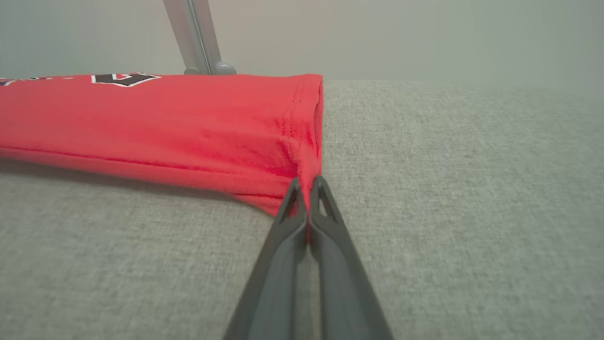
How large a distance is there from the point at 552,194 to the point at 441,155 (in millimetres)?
50

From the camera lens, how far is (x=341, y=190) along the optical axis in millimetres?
115

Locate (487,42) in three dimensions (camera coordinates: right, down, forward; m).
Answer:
(0.319, -0.219, 0.442)

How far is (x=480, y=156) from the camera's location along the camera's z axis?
5.27 inches

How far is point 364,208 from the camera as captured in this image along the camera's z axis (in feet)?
0.358

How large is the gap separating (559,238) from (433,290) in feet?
0.203

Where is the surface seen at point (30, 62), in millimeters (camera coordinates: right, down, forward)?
(-539, -213, 483)

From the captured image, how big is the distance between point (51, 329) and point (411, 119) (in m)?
0.179

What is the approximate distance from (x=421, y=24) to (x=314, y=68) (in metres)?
0.193

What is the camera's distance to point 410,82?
19.3 cm

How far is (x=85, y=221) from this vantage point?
0.100 m

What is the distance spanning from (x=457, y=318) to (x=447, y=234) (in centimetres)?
3.0

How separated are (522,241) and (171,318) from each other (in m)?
0.127

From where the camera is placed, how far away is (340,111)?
160 mm

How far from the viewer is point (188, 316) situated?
0.259 ft

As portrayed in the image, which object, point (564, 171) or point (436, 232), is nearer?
point (436, 232)

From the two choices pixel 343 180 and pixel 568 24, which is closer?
pixel 343 180

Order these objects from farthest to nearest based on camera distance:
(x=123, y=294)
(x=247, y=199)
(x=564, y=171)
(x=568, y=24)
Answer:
(x=568, y=24) > (x=564, y=171) > (x=247, y=199) > (x=123, y=294)

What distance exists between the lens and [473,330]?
0.260ft

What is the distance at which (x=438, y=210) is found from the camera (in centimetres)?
11.0

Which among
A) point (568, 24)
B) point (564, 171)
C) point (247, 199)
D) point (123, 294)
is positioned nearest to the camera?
point (123, 294)

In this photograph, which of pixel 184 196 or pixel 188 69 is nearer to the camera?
pixel 184 196

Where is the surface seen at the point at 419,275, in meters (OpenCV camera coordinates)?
(0.040, 0.036, 0.090)
